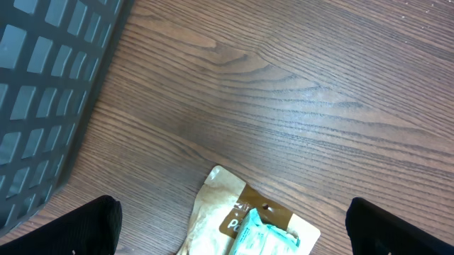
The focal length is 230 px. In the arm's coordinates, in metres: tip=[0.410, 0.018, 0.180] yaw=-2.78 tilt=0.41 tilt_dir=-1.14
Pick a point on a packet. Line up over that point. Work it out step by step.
Packet: pixel (228, 197)
Going straight down, the gripper lands at: (232, 149)
Offset right in the image ≈ -0.005 m
Offset up in the image ≈ -0.055 m
Image right, in the arm's axes = (cos(yaw), sin(yaw)) = (cos(-2.78), sin(-2.78)) = (-0.935, -0.354)
Image up, in the arm's axes = (-sin(yaw), cos(yaw)) = (0.354, -0.935)
Move = offset right × image right + offset up × image up = -0.005 × (-0.935, -0.354) + (-0.055) × (0.354, -0.935) = (-0.015, 0.053) m
Goal = tip + move = (0.410, 0.018) + (-0.015, 0.053) = (0.395, 0.071) m
Length of the move = √((-0.015)² + 0.053²) = 0.055 m
Lined up before moving (within 0.02 m)? 0.055 ≥ 0.02, so no
